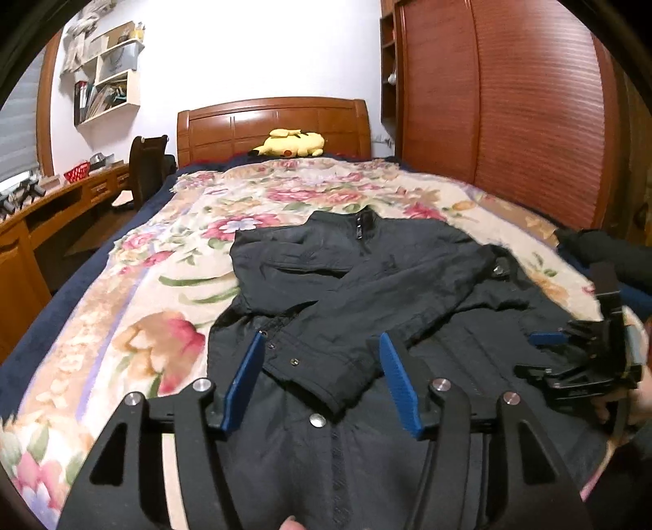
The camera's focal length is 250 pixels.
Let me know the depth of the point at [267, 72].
Estimated at 140.6 centimeters.

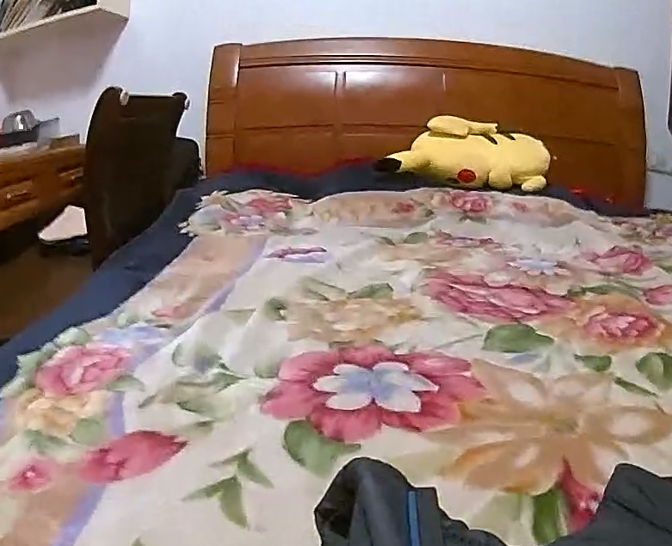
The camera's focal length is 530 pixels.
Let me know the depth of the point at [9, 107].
Estimated at 172.1 centimeters.

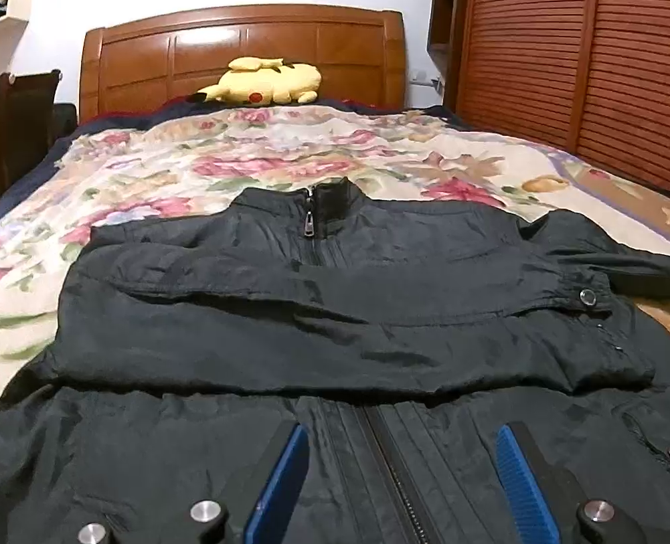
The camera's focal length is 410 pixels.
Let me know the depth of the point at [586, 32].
Estimated at 82.3 centimeters.

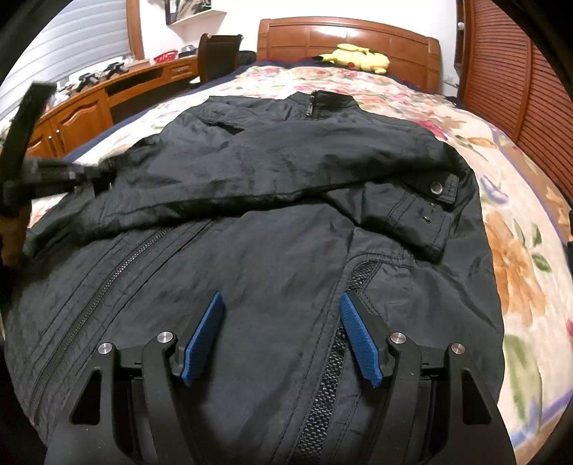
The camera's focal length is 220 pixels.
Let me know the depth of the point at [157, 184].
Estimated at 18.8 centimeters.

